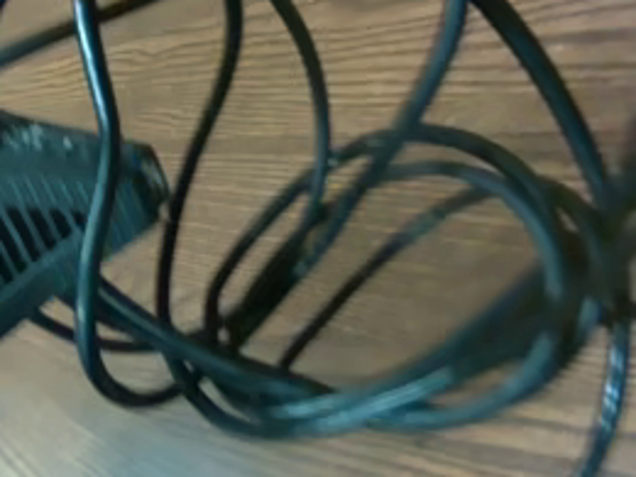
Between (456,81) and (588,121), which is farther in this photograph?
(456,81)

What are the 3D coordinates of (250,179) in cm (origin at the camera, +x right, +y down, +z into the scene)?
(-3.8, -3.2, 44.3)

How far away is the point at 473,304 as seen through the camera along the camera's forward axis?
332 mm

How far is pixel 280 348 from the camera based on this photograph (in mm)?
411

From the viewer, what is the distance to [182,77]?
50.8 centimetres

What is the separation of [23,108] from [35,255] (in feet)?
1.908

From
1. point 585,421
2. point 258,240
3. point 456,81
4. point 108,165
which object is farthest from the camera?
point 258,240

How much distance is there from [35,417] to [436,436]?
407mm

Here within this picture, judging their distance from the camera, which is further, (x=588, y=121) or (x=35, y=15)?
(x=35, y=15)

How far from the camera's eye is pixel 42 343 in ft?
2.065

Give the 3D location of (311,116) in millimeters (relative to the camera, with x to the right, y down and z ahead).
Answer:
(-5, -60, 411)

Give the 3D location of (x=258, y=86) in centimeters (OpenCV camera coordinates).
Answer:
(-3.4, -8.3, 44.8)

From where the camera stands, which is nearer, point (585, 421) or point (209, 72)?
point (585, 421)

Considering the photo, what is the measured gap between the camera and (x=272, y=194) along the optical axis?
1.408 feet

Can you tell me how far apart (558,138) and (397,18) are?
10.2cm

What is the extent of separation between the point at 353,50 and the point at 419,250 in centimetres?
10.6

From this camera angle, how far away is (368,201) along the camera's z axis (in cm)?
37.9

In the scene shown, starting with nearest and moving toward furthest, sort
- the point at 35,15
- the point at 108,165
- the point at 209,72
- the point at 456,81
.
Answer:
the point at 108,165, the point at 456,81, the point at 209,72, the point at 35,15

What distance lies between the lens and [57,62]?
65.6 cm

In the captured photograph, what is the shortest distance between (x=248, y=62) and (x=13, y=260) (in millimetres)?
301

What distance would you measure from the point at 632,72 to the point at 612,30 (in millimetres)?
17

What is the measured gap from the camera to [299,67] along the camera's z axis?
0.423 m

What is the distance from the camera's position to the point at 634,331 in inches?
11.30
